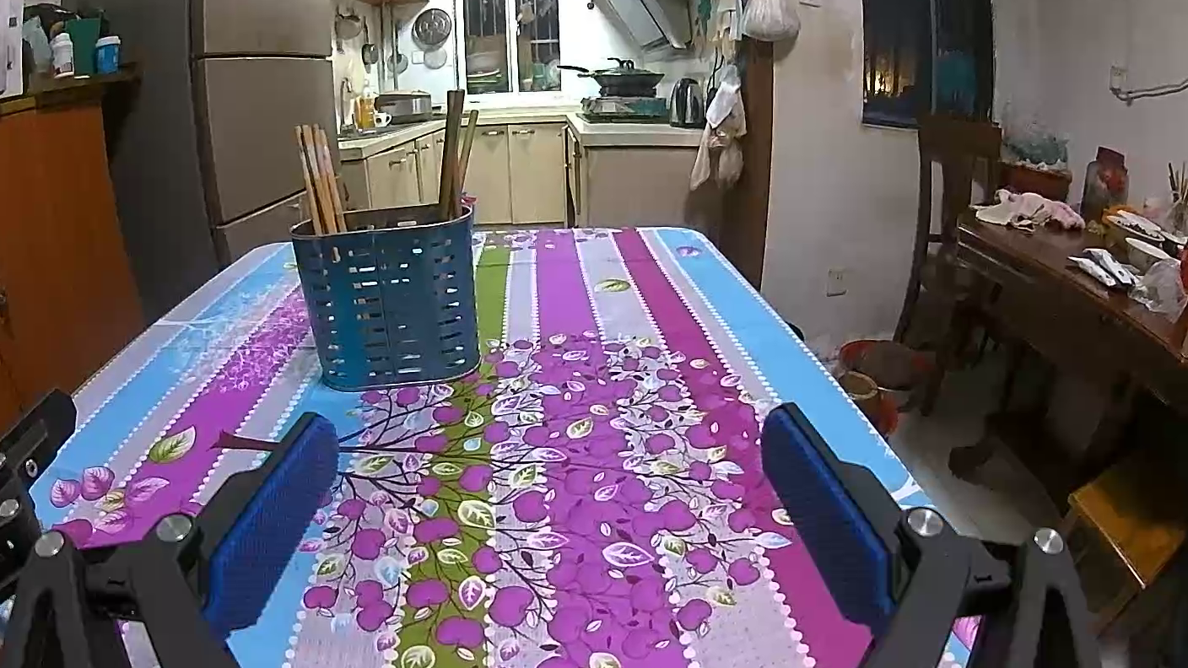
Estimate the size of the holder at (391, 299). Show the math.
Real size ≈ 15.9 cm
Edges: (380, 209), (399, 386)
Apparent size = √((399 - 380)² + (386 - 209)²) = 178 px
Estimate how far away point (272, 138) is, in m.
1.058
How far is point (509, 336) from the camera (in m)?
0.515
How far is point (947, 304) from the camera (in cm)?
142.2
